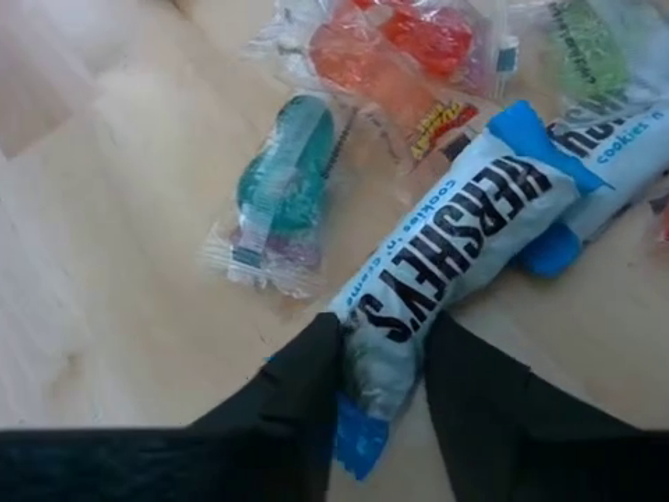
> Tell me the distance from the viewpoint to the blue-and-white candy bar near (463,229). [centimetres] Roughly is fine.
About 9 centimeters.
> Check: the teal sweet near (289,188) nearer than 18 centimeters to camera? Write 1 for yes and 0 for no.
1
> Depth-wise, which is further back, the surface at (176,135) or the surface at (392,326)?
The surface at (176,135).
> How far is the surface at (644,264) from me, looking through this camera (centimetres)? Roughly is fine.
About 10 centimeters.
